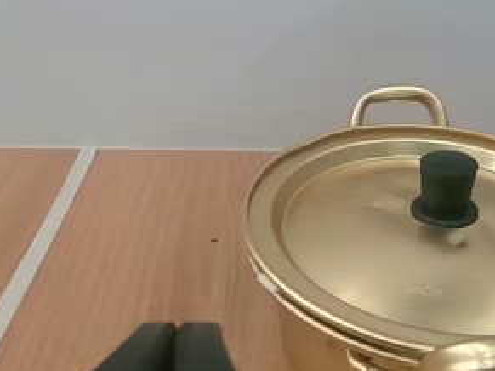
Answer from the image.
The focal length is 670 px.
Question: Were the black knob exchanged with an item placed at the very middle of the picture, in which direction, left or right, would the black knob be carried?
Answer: left

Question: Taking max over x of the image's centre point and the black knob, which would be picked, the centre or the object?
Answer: the object

